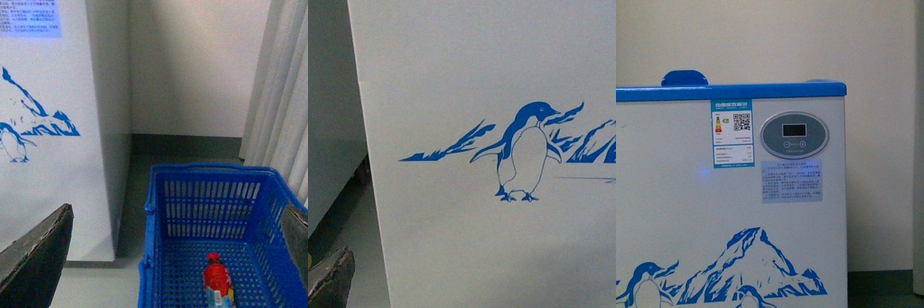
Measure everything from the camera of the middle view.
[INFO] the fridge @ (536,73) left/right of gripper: right
